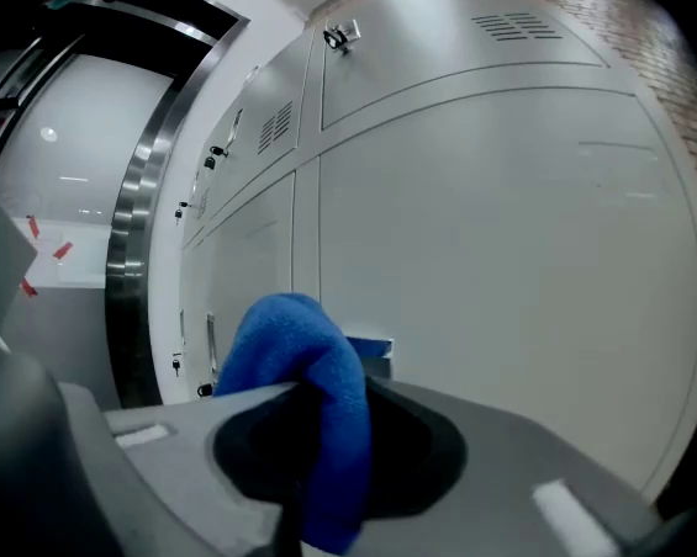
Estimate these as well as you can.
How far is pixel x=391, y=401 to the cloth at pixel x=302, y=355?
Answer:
4.5 centimeters.
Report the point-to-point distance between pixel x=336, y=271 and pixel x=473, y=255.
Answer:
8.4 centimeters.
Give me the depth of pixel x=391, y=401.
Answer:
7.0 centimeters.
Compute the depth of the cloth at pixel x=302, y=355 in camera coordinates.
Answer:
8.1 centimeters.
